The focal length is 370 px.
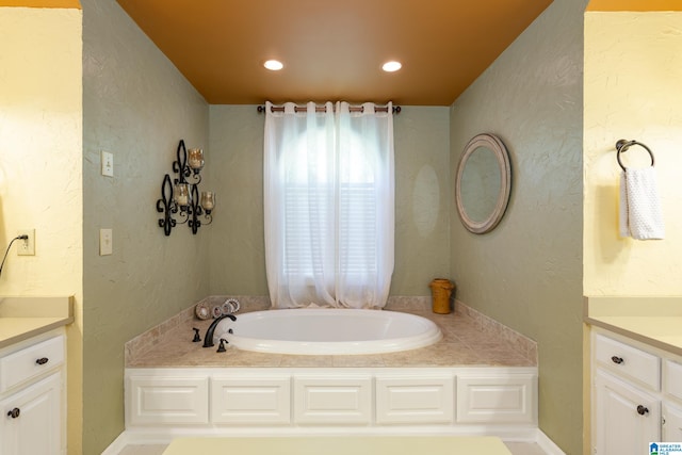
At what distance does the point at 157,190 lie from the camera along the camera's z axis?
227 centimetres

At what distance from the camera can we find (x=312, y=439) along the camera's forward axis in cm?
79

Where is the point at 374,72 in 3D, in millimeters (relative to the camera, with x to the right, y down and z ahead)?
(238, -1098, 2604)

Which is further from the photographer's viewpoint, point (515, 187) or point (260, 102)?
point (260, 102)

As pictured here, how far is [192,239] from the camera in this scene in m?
2.84

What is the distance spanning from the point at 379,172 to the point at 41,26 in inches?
90.7

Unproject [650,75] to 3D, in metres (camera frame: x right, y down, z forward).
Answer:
(1.39, -0.68, 1.65)

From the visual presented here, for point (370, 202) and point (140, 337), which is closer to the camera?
point (140, 337)

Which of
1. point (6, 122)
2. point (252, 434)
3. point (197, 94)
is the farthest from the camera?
point (197, 94)

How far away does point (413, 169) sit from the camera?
10.8 ft

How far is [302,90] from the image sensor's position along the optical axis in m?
2.91

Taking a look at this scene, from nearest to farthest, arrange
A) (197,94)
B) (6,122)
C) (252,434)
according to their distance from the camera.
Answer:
(6,122), (252,434), (197,94)

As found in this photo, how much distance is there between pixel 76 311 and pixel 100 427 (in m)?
0.61

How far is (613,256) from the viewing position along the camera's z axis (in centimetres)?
165

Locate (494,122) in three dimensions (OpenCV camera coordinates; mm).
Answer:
(1027, -704, 2445)

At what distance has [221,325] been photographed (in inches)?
99.2

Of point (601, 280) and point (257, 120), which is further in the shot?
point (257, 120)

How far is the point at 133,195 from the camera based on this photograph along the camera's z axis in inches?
78.8

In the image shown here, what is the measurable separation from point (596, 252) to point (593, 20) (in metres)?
1.03

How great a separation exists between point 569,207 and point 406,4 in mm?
1268

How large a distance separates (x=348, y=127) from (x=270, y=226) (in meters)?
1.08

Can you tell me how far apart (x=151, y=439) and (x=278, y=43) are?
2.34 meters

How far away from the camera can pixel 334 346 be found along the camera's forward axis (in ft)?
6.98
